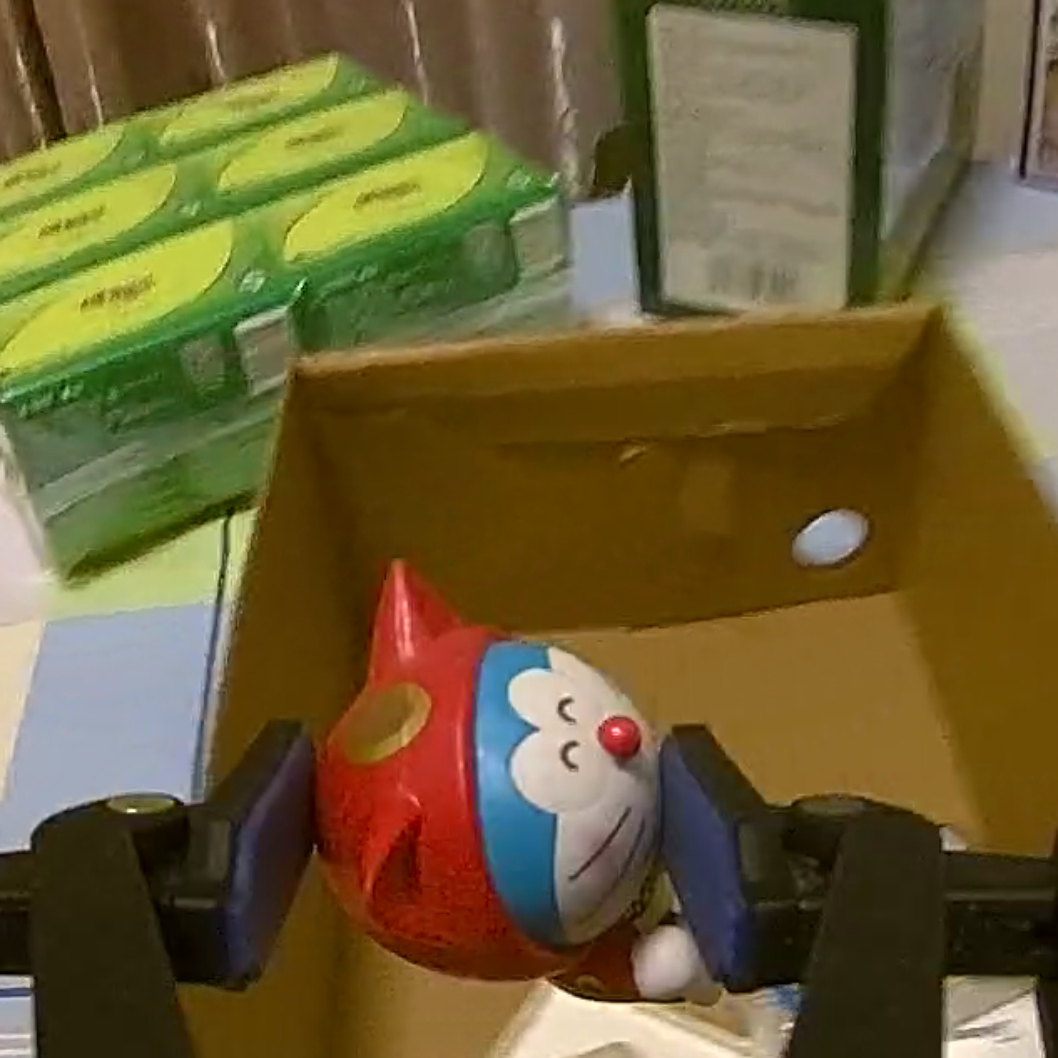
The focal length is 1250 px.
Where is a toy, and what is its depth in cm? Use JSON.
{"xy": [483, 789], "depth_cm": 13.3}
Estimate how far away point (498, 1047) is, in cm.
32.9
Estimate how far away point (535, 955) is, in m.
0.14
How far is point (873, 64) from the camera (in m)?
0.48
